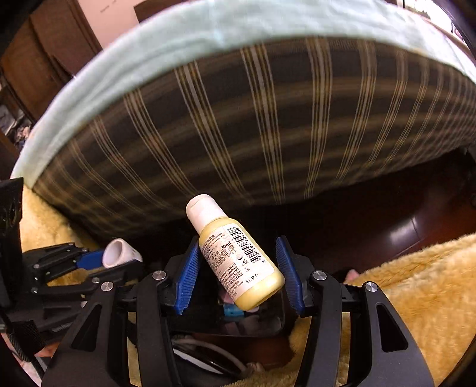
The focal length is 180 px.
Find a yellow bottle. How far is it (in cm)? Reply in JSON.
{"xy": [242, 266], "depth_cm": 8.9}
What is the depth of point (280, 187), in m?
0.188
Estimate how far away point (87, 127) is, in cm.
9.7
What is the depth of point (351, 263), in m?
0.339
